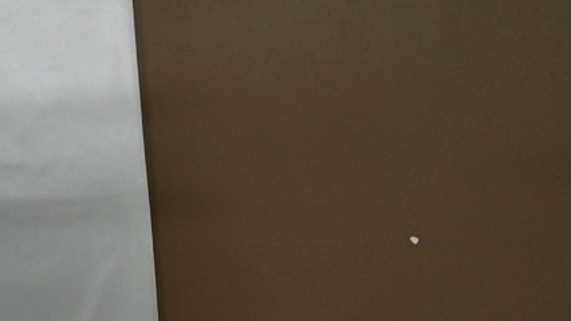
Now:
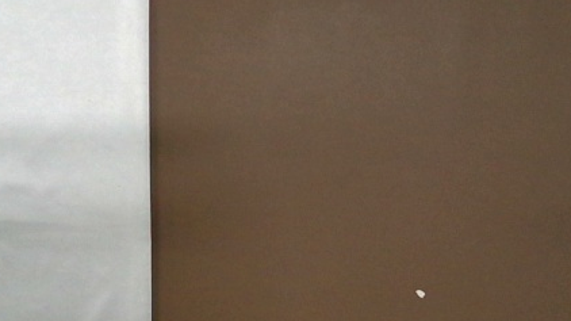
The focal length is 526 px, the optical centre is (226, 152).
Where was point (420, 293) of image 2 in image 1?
[414, 239]
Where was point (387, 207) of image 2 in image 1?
[380, 160]
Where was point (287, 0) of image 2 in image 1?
out of view
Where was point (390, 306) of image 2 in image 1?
[387, 255]
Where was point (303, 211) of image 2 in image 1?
[298, 170]
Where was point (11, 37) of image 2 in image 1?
out of view
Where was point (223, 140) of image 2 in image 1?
[215, 104]
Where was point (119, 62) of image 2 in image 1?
[104, 32]
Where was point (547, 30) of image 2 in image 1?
out of view
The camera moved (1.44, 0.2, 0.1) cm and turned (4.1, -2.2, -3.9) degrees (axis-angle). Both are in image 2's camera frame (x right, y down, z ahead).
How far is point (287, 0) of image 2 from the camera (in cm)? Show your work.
In image 1: out of view, so can't triangulate
Depth ≈ 53.1 cm
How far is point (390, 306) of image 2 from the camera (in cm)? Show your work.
In image 1: (387, 255)
Lens distortion: small
Without the rotation = (387, 255) rotated by (-4.1, 2.2, 3.9) degrees = (403, 308)
Parallax in x = 403 - 390 = 13 px
Pixels from centre = 403 - 226 = 177 px
Depth = (focal length * move right - pixels from centre * move ahead) / parallax = (526 * 1.44 - 177 * 0.1) / 13 = (757.44 - 17.7) / 13 = 739.74 / 13 = 56.9 cm
